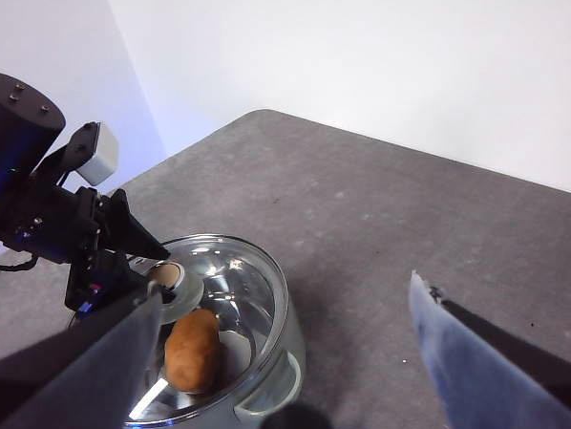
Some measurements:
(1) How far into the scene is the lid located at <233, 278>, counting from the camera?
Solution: 0.547 m
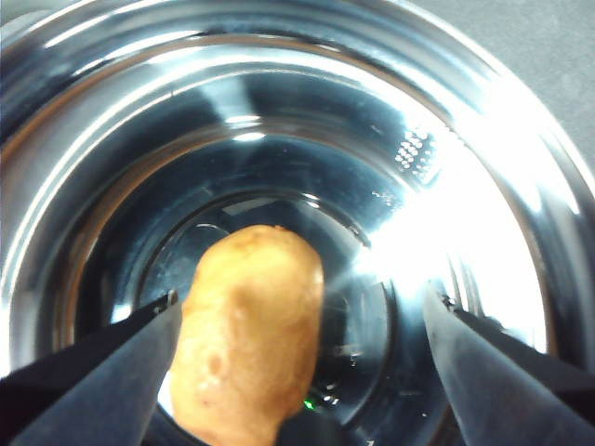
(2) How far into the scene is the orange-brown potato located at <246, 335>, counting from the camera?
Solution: 0.143 m
